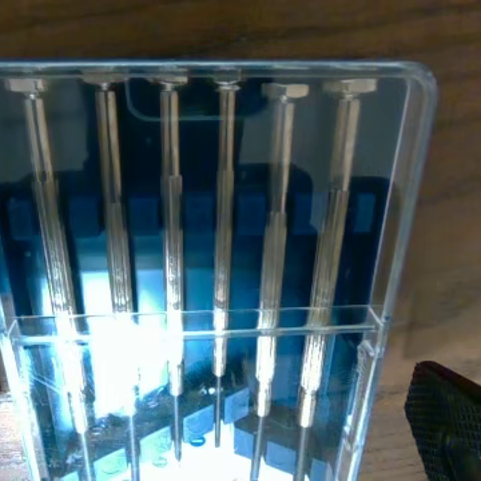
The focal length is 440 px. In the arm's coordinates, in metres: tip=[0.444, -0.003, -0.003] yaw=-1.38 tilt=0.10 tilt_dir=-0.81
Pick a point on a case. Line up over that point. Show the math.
Case: at (190, 229)
Where the gripper would land: (196, 388)
Offset right in the image ≈ -0.001 m
Offset up in the image ≈ 0.038 m
Image right, in the arm's axes = (cos(yaw), sin(yaw)) = (cos(-1.38), sin(-1.38)) = (0.190, -0.982)
Image up, in the arm's axes = (-sin(yaw), cos(yaw)) = (0.982, 0.190)
Move = offset right · image right + offset up · image up = -0.001 · (0.190, -0.982) + 0.038 · (0.982, 0.190) = (0.037, 0.008) m
Target = tip + move = (0.444, -0.003) + (0.037, 0.008) = (0.481, 0.005) m
Length of the move = √(0.037² + 0.008²) = 0.038 m
Lined up to begin with (within 0.02 m)? 0.038 ≥ 0.02, so no
